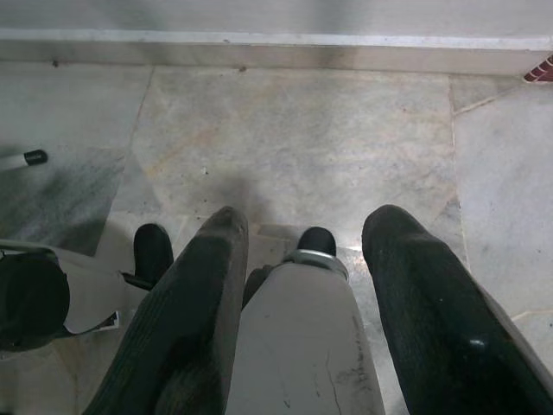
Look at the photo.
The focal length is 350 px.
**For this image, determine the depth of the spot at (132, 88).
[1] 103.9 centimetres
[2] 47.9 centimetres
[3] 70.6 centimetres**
3

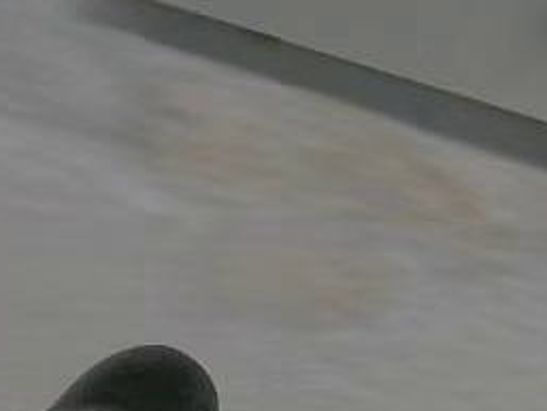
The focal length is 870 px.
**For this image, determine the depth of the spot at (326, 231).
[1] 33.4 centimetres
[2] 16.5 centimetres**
2

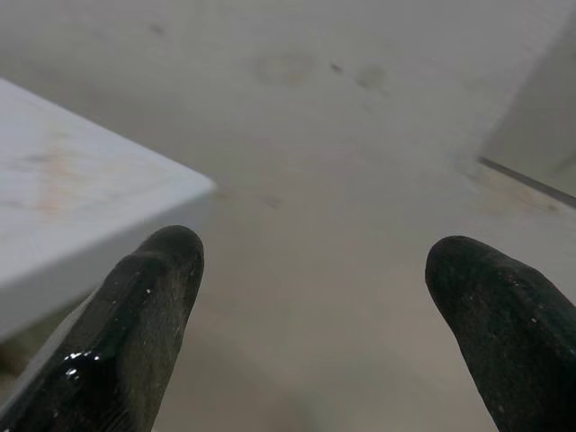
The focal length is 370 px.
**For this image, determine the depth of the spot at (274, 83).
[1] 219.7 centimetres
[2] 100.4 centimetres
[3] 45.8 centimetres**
3

